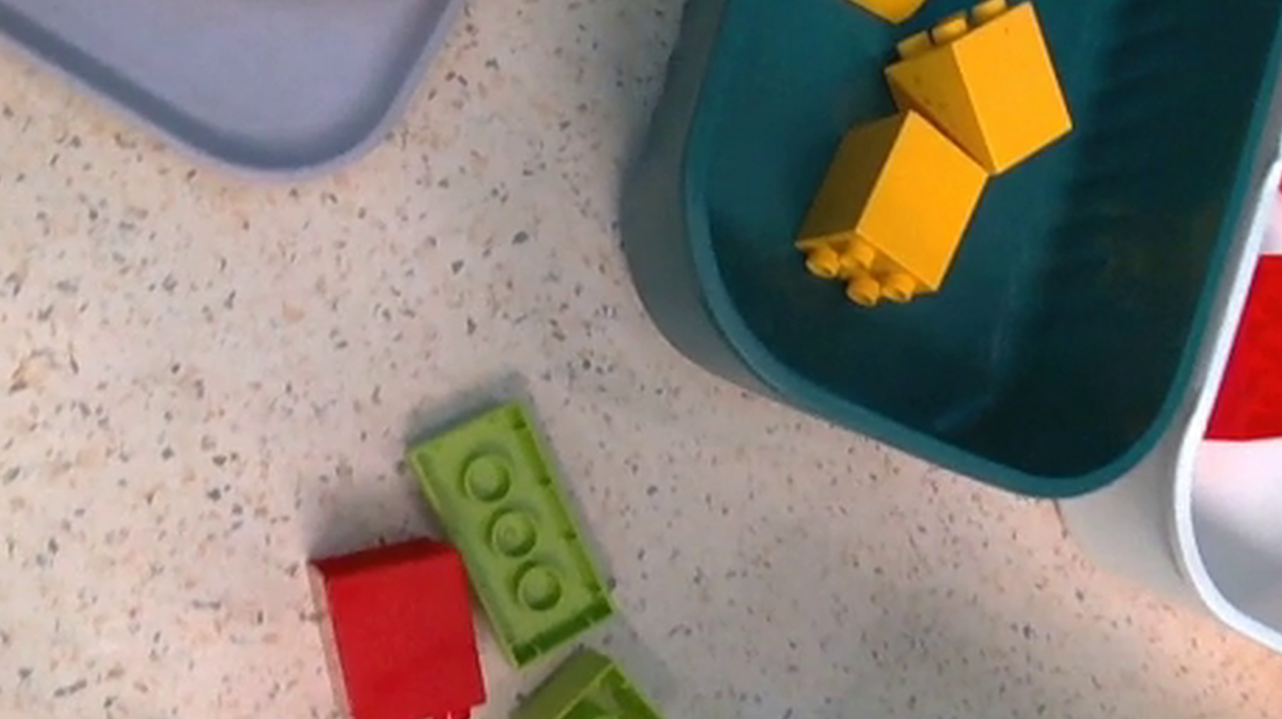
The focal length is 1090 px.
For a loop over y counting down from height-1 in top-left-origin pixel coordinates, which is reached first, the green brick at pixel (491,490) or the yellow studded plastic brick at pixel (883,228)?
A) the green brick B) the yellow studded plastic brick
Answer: A) the green brick
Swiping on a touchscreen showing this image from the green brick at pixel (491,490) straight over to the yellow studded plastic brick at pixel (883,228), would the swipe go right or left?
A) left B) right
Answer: B) right
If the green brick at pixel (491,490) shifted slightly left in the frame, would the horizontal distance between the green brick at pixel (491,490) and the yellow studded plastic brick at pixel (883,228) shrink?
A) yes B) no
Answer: B) no
